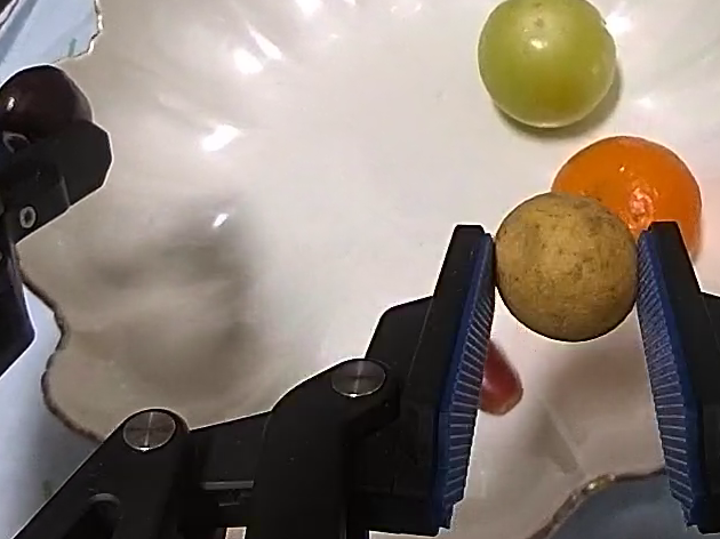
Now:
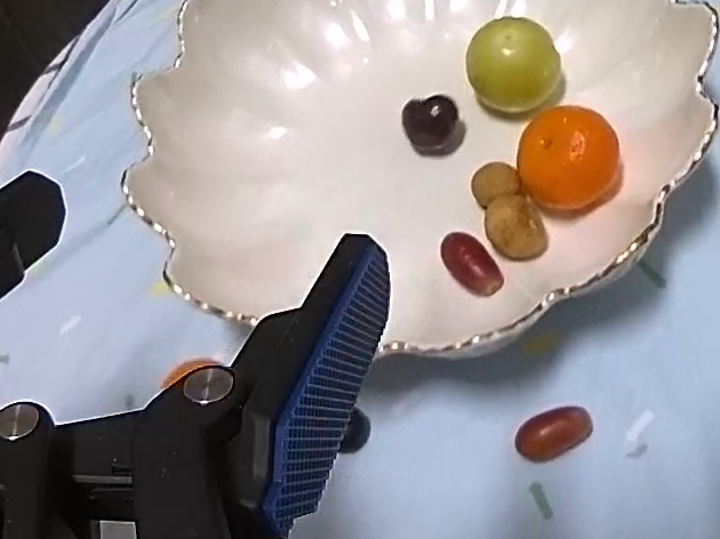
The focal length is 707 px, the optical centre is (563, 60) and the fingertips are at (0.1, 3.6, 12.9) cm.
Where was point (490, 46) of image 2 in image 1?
[515, 33]
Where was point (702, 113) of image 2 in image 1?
out of view
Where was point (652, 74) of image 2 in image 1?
out of view
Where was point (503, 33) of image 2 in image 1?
[533, 16]
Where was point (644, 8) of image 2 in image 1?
out of view
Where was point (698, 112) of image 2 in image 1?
out of view
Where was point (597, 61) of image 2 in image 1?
[664, 51]
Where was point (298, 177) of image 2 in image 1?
[253, 200]
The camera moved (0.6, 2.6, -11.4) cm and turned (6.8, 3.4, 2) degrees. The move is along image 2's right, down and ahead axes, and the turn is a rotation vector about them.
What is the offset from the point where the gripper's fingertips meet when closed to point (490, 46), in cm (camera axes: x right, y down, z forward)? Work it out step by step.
In image 1: (515, 33)
Lens distortion: small
Without the rotation = (515, 33) rotated by (-6.8, -3.4, -2) degrees = (473, 120)
Parallax in y = 120 - 46 = 74 px
Pixels from centre = 120 - 60 = 60 px
Depth = (focal length * move down - pixels from centre * move ahead) / parallax = (707 * 2.6 - 60 * (-11.4)) / 74 = (1838.2 - (-684)) / 74 = 2522.2 / 74 = 34.1 cm
Right of the camera = (x - centre x) * depth / focal length = (490 - 563) * 34.1 / 707 = -3.5 cm
Down from the camera = (y - centre y) * depth / focal length = (46 - 60) * 34.1 / 707 = -0.7 cm
From the fingertips = (right, down, depth) - fingertips = (-3.5, -0.7, 34.1) - (0.1, 3.6, 12.9) = (-3.6, -4.3, 21.2) cm
Between the fingers? no
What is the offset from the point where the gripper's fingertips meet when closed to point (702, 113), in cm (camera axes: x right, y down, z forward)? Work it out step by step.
In image 1: out of view, so can't triangulate
Depth: about 28.7 cm
Right of the camera = (x - centre x) * depth / focal length = (702 - 563) * 28.7 / 707 = 5.6 cm
Down from the camera = (y - centre y) * depth / focal length = (113 - 60) * 28.7 / 707 = 2.2 cm
From the fingertips = (right, down, depth) - fingertips = (5.6, 2.2, 28.7) - (0.1, 3.6, 12.9) = (5.5, -1.4, 15.8) cm
Between the fingers? no
